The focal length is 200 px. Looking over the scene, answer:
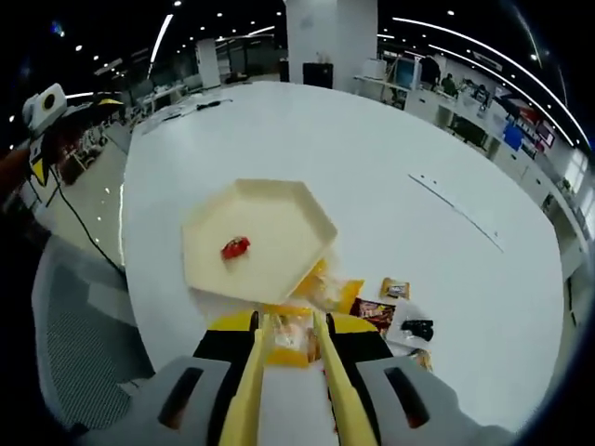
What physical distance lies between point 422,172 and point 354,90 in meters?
2.68

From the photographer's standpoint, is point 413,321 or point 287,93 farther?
point 287,93

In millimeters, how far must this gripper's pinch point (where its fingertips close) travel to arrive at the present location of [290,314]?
79

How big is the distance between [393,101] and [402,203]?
373.1 centimetres

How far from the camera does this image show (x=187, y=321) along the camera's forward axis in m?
0.20

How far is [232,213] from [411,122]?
828mm

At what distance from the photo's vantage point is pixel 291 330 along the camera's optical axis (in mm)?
185

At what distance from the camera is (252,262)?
252 mm

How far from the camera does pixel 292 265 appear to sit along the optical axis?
9.71 inches

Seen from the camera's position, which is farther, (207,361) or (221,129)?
(221,129)

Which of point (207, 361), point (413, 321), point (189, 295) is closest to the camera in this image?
point (207, 361)

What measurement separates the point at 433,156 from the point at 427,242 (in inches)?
14.43

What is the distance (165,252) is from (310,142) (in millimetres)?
416

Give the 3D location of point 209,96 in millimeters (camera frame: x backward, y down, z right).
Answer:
(-1133, -978, -626)

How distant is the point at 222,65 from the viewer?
13.545ft

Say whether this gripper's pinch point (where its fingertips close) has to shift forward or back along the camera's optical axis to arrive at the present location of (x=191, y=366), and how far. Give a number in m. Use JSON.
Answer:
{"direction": "back", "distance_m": 0.077}

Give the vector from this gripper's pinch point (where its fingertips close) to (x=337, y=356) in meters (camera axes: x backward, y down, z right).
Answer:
(0.061, -0.002, 0.007)

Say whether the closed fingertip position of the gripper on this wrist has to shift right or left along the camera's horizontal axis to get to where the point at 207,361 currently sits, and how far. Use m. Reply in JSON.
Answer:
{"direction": "left", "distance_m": 0.043}

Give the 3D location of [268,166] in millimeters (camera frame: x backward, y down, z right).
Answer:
(-405, -129, -54)

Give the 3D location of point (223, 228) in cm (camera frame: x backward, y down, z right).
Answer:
(-29.2, 0.2, -10.8)

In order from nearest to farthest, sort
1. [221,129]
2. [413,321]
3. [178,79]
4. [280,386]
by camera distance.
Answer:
1. [280,386]
2. [413,321]
3. [221,129]
4. [178,79]

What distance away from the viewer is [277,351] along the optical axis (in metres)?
0.17

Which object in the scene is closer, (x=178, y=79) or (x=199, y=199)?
(x=199, y=199)

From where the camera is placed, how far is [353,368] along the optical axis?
0.06 meters

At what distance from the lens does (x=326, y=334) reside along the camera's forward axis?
0.278 feet

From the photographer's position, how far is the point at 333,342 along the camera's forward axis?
3.03 inches

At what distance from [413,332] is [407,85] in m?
2.46
